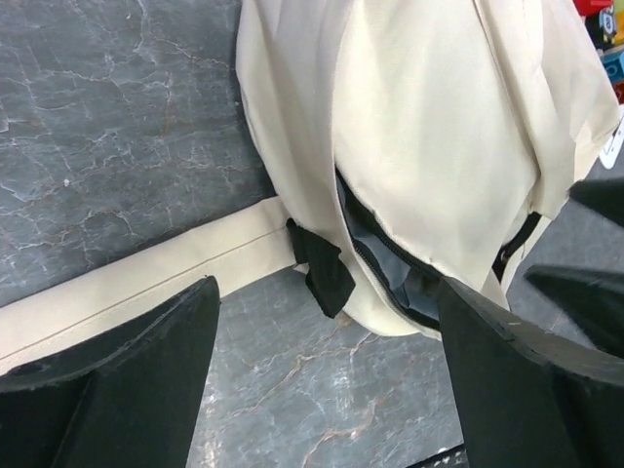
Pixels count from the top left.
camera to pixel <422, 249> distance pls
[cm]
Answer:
26.6 centimetres
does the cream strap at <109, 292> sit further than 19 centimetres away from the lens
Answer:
yep
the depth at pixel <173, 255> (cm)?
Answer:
26.4 centimetres
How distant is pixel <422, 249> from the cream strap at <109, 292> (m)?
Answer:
0.189 metres
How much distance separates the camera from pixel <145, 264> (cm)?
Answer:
25.6 centimetres
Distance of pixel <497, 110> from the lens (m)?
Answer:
0.301 metres
